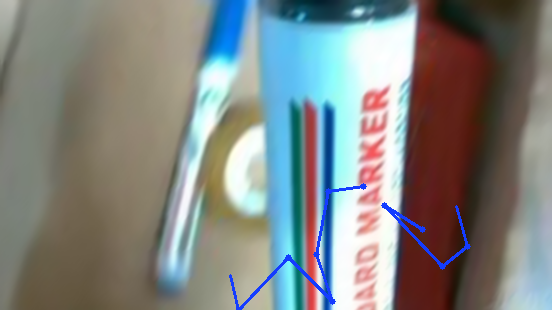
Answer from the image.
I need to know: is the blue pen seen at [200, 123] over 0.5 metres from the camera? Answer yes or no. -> No
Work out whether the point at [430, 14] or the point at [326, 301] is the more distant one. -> The point at [430, 14]
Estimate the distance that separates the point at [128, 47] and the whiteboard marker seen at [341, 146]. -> Approx. 0.188 metres
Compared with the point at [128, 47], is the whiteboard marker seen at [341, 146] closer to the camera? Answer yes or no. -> Yes
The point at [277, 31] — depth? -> Approx. 0.061 metres
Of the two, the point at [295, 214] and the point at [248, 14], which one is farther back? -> The point at [248, 14]
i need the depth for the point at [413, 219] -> Approx. 0.260 metres
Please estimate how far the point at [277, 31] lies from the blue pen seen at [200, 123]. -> Approx. 0.225 metres
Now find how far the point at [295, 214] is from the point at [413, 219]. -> Approx. 0.201 metres
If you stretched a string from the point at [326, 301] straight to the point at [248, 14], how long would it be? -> Approx. 0.235 metres
